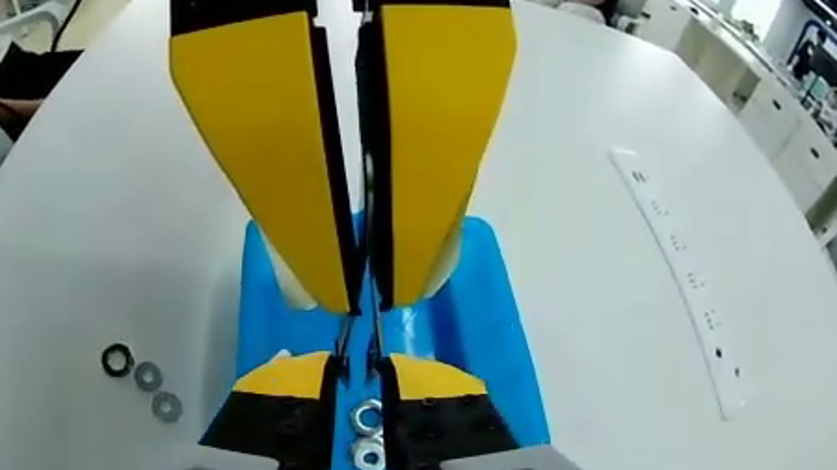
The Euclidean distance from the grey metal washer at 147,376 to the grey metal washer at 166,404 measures 0.7 in.
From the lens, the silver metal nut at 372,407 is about 6.6 in away.
